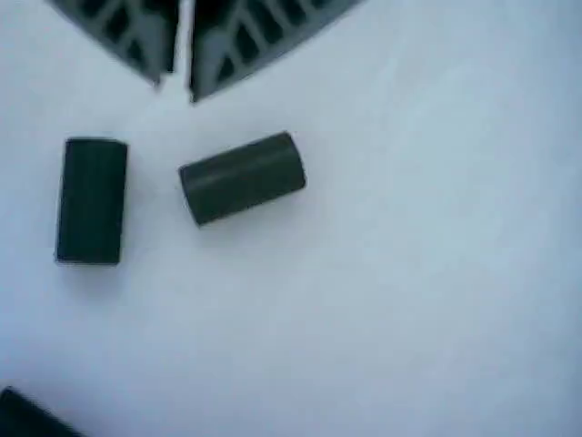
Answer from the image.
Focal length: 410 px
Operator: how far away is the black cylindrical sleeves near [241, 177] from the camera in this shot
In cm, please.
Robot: about 24.3 centimetres
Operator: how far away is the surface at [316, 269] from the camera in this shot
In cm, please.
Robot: about 28.8 centimetres
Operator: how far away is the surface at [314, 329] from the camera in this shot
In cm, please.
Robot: about 28.6 centimetres
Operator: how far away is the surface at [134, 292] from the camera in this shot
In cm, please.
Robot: about 28.5 centimetres
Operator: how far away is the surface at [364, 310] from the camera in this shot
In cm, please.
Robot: about 28.7 centimetres
